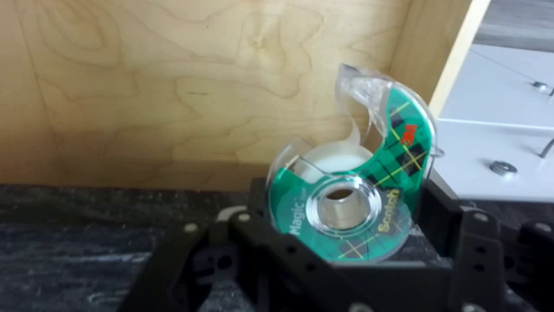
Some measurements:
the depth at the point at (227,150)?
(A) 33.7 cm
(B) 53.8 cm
A
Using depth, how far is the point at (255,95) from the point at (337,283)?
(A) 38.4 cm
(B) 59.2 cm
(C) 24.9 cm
C
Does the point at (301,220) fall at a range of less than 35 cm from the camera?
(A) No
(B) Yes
B
